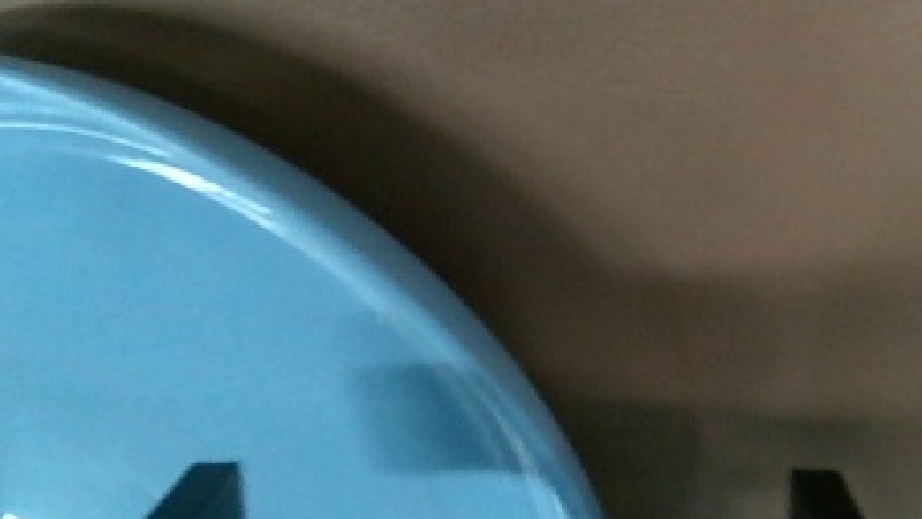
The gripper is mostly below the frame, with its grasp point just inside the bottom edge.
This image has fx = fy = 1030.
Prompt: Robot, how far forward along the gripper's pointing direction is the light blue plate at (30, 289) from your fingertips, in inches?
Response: Still 0.7 inches.

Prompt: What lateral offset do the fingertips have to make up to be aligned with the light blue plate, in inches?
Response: About 3.4 inches to the left, I think.

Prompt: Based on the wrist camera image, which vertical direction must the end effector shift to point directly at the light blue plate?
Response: Up, toward the light blue plate.

